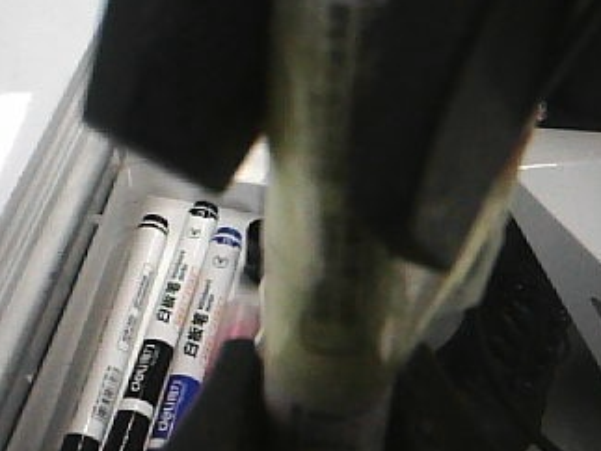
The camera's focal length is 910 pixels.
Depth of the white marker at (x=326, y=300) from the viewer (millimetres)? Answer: 88
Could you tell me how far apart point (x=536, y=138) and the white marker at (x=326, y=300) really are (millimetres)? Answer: 324
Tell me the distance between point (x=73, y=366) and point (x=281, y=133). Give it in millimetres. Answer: 341
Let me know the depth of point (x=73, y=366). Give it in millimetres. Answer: 403
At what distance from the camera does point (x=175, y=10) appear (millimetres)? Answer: 72
